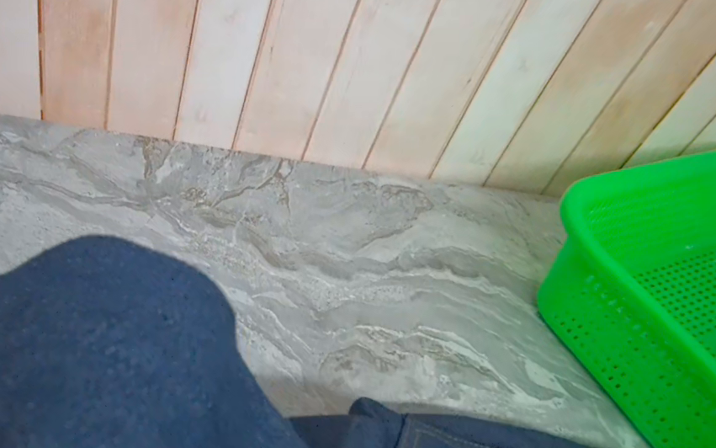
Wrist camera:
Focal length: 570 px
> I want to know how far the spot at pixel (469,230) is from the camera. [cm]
Around 61.5 cm.
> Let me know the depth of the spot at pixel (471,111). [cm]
Around 65.0 cm.
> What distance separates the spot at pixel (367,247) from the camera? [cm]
Looks like 54.4 cm.
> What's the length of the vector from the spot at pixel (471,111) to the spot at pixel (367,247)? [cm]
Straight line: 19.1 cm.
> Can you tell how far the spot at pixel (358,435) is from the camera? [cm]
Its depth is about 35.1 cm.
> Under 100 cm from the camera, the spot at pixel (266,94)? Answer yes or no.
yes
